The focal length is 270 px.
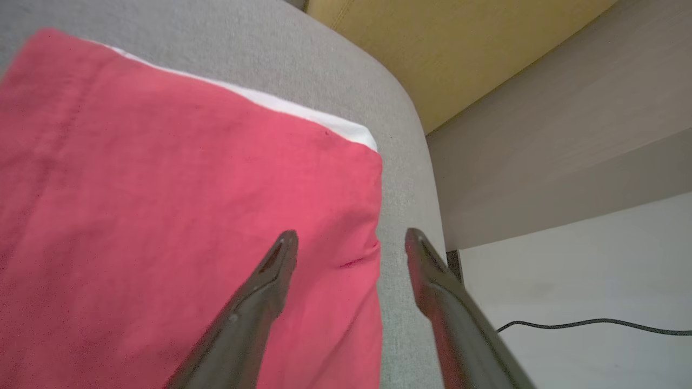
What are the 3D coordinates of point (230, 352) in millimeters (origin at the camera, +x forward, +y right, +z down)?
(62, -27, 32)

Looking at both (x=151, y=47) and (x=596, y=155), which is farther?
(x=596, y=155)

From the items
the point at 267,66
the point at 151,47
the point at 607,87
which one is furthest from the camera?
the point at 607,87

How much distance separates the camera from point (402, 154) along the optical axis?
26.7 centimetres

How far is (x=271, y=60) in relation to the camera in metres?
0.202

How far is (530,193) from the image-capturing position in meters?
0.392

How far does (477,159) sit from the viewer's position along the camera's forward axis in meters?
0.465

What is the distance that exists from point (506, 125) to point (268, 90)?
0.400 m

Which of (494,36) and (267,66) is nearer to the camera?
(267,66)

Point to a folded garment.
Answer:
[161,188]

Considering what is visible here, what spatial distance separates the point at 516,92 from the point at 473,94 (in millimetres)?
64

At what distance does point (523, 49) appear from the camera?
0.361 m

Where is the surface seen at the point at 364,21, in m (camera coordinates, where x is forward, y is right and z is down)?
(0.338, 0.023, -0.251)

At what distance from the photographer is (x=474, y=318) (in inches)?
2.57

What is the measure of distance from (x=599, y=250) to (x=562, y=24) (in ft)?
1.351

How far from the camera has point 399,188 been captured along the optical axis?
24.1cm

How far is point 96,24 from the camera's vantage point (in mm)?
134

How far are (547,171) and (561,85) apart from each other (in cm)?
12.4
